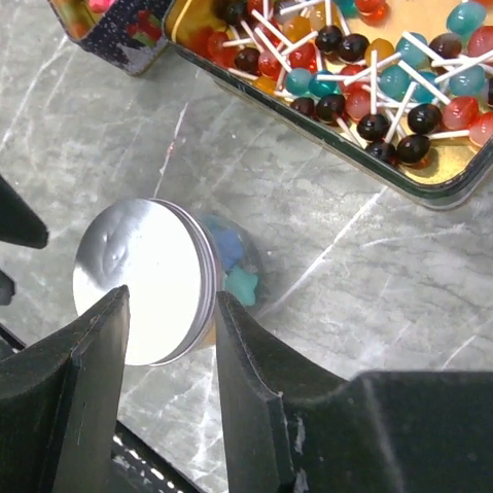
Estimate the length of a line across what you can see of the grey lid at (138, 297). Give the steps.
True size ≈ 8.0 cm
Endpoints: (138, 199), (138, 364)
Size in pixels = 364 - 199 = 165 px
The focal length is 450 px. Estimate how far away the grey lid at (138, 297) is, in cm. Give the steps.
Distance from the camera = focal length * true size / size in pixels = 450 * 8.0 / 165 = 21.8 cm
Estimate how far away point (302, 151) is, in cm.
24.9
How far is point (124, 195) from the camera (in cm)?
31.8
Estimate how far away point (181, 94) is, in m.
0.297
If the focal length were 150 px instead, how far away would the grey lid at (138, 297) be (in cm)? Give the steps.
Distance from the camera = focal length * true size / size in pixels = 150 * 8.0 / 165 = 7.3 cm
